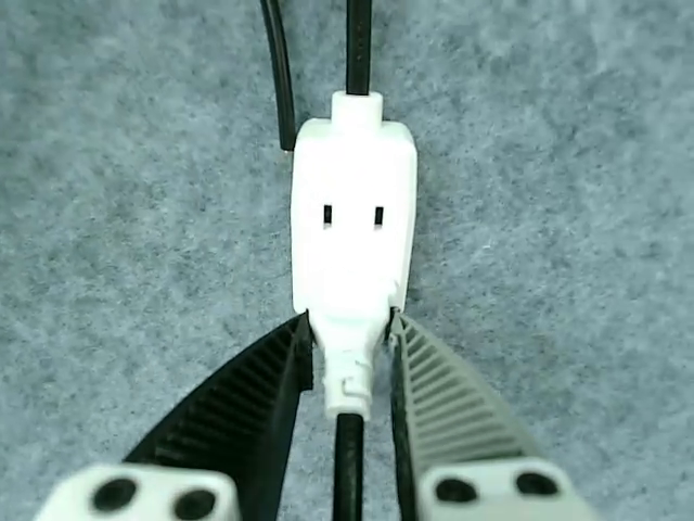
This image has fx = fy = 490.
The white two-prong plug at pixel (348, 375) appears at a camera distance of 0.12 meters.
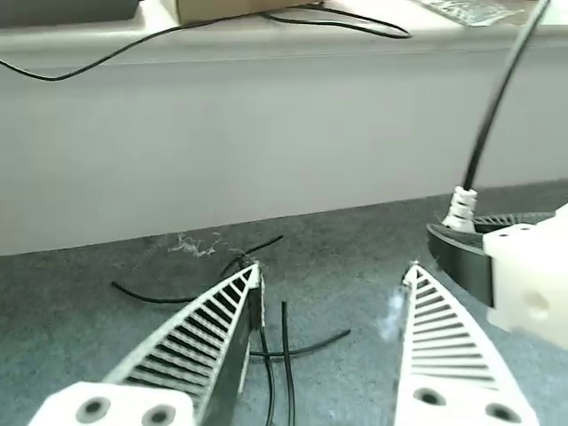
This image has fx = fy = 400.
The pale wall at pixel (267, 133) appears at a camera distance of 0.45 meters.
